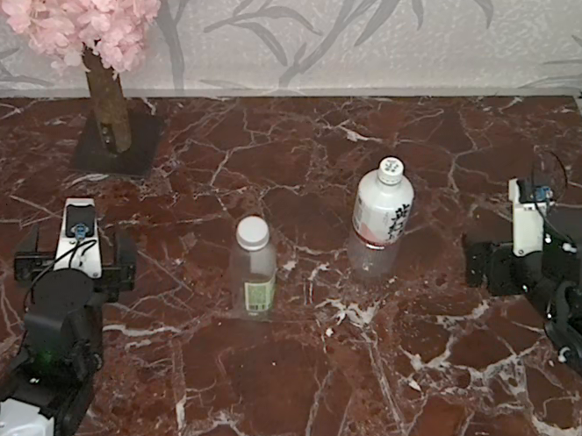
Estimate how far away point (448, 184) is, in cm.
109.9
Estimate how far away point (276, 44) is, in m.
1.194
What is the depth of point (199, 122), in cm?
119.4
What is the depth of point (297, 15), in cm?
114.5
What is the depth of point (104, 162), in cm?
113.1
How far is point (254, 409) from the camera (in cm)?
86.3
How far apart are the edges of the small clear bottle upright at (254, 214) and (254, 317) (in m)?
0.177
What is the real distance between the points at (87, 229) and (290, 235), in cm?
40.9
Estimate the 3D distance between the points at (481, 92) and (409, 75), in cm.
14.4
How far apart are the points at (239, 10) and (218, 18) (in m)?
0.041
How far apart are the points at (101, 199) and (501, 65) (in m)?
0.783
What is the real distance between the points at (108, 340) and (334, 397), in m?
0.327
